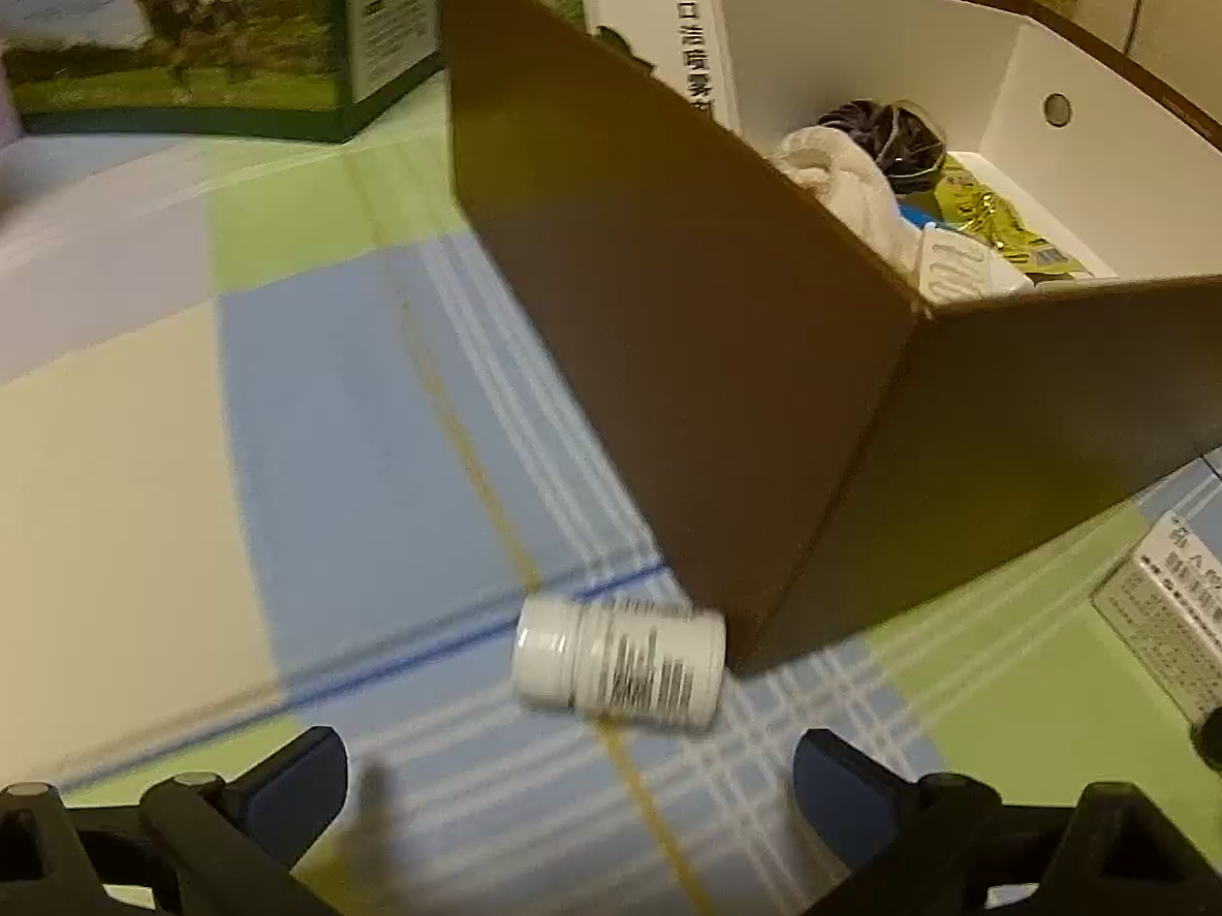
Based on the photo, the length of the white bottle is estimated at 0.048 m.
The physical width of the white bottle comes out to 0.028 m.
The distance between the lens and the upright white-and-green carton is 0.237 m.
